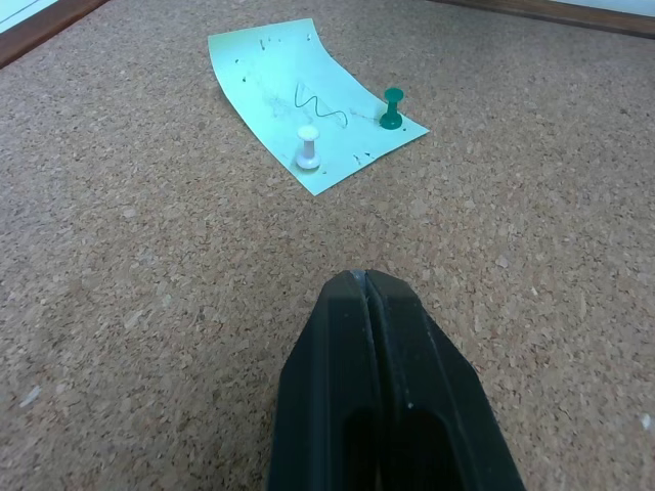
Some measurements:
From where the camera stands, is the white pin @ (306, 149) or point (271, 36) closer?
A. point (271, 36)
B. the white pin @ (306, 149)
Answer:
B.
Does point (588, 149) or point (144, 374) sit farther from the camera?
A. point (144, 374)
B. point (588, 149)
Answer:
B.
Estimate how far from the lens point (28, 420) is.
A. 8.6 cm
B. 15.4 cm
Answer:
A.
Guess how far point (162, 292) is from the lens.
A. 10.5 cm
B. 7.3 cm
Answer:
A.
In this picture, how far from the camera is point (539, 400)?
A. 88.8 cm
B. 19.4 cm
C. 41.5 cm
D. 9.1 cm
Answer:
D.
Determine whether point (542, 114) is located at a distance greater than 40 cm from the camera.
A. No
B. Yes
Answer:
A.
How far off is point (542, 114) from the white pin @ (306, 149)?
A. 18.8 cm
B. 9.4 cm
Answer:
B.
